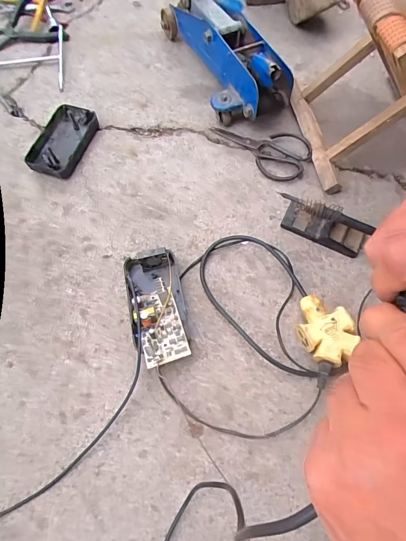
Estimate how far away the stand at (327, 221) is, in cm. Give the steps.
Edge pixels: (278, 193), (373, 233)
Real span: about 18.8 cm
Span in pixels = sqrt((373 - 278)^2 + (233 - 193)^2) = 103 px
Focal length: about 350 px
Distance from the camera = focal length * real span / span in pixels = 350 * 18.8 / 103 = 63.9 cm
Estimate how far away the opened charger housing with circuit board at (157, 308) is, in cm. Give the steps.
Edge pixels: (148, 250), (165, 364)
Real span: about 18.9 cm
Span in pixels = sqrt((165 - 148)^2 + (364 - 250)^2) = 115 px
Distance from the camera = focal length * real span / span in pixels = 350 * 18.9 / 115 = 57.5 cm
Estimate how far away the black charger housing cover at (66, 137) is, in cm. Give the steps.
Edge pixels: (83, 108), (44, 174)
Real span: about 15.9 cm
Span in pixels = sqrt((83 - 44)^2 + (174 - 108)^2) = 77 px
Distance from the camera = focal length * real span / span in pixels = 350 * 15.9 / 77 = 72.3 cm
